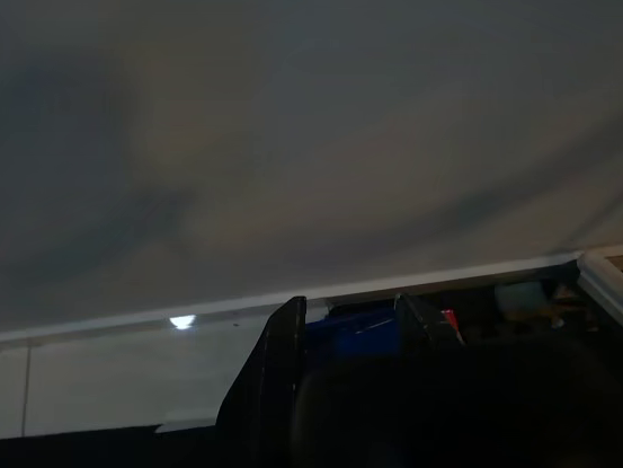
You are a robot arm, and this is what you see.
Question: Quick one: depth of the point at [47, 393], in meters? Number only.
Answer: 0.653

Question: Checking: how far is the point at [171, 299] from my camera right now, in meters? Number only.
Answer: 0.544

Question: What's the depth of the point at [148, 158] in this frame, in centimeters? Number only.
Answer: 29.1

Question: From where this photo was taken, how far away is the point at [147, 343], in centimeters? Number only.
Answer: 65.2

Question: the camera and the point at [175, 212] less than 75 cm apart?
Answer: yes

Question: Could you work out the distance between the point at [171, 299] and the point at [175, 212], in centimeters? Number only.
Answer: 22.3

